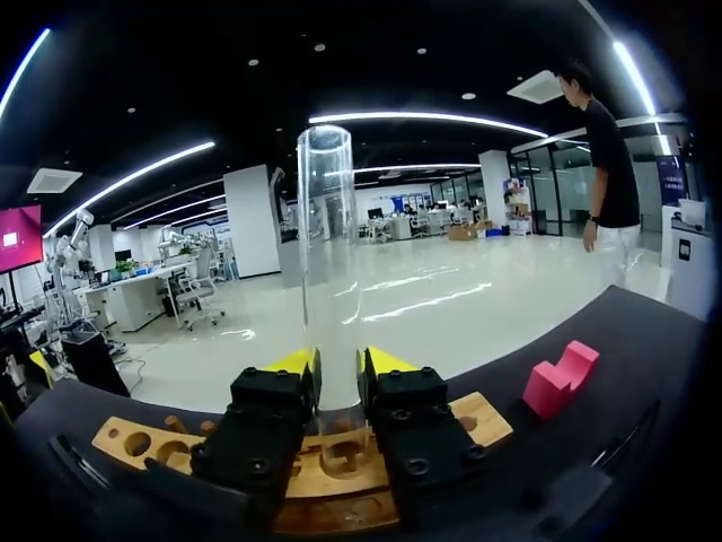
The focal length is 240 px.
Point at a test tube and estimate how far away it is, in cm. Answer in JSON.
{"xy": [327, 198], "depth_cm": 8.6}
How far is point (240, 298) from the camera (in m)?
3.414
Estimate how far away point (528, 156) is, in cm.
422.5
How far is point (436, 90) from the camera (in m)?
2.783
